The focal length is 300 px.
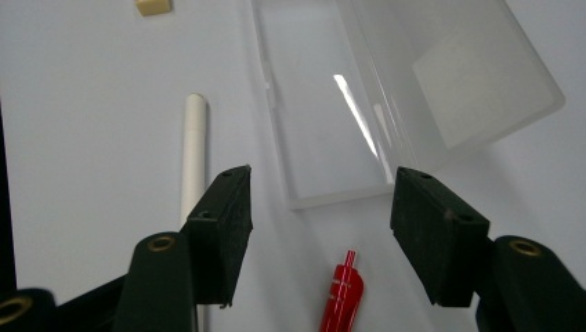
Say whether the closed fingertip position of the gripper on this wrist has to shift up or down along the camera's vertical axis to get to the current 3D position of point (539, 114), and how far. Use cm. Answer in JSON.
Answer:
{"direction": "up", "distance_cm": 2.6}

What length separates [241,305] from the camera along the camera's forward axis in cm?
15.8

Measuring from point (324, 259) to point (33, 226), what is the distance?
0.556 ft

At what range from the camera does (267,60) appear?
219 millimetres

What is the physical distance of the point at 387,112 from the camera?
202mm

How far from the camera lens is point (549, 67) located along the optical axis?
216mm

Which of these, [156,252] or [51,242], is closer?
[156,252]

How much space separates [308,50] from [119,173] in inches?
6.07

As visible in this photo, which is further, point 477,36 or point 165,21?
point 165,21

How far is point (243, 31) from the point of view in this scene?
0.23m

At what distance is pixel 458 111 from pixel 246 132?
0.399ft

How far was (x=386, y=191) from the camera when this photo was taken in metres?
0.18

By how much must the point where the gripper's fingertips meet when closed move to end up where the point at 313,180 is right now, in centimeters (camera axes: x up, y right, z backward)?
(-0.2, 0.4, -7.1)

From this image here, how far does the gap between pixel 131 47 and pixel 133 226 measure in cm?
13.7

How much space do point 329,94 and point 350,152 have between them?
4.5 centimetres

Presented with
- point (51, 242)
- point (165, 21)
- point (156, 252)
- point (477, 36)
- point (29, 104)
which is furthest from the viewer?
point (165, 21)

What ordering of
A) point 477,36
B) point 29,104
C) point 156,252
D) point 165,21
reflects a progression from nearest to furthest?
point 156,252
point 477,36
point 29,104
point 165,21

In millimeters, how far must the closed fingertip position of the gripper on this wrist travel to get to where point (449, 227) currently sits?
52

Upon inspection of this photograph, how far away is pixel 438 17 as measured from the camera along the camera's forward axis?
154mm

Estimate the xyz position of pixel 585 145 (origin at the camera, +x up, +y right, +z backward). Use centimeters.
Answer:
(1.3, 18.8, -19.2)

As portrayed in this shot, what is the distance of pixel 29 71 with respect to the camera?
0.22 meters

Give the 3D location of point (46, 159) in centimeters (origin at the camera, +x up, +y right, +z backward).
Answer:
(0.4, -15.7, -19.0)

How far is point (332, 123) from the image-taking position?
19.8 cm

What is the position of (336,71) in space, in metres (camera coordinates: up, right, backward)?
(0.068, 0.031, -0.215)

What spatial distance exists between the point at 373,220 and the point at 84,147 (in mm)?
187

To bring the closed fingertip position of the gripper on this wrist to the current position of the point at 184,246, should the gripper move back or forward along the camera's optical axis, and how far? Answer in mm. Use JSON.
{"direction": "back", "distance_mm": 47}

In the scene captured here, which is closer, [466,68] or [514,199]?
[466,68]
